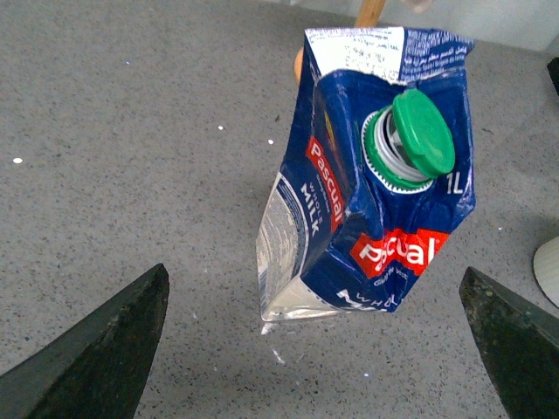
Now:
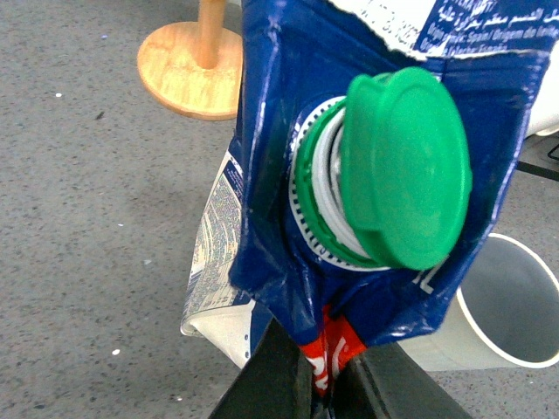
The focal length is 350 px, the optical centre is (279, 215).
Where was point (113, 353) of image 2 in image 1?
hidden
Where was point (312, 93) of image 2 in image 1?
moved
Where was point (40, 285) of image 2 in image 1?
hidden
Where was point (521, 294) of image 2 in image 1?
out of view
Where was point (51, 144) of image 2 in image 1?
[249, 143]
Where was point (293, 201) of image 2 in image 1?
moved
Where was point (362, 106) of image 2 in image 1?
moved
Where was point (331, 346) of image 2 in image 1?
on the gripper
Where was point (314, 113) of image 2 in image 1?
moved
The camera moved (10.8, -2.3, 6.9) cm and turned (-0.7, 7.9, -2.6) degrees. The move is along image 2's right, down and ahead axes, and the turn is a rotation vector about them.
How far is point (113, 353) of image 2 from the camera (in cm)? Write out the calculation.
In image 1: hidden, so can't triangulate
Depth by eye ≈ 22.1 cm
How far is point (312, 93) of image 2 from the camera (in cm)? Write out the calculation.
In image 1: it moved, so can't triangulate
Depth by eye ≈ 6.5 cm
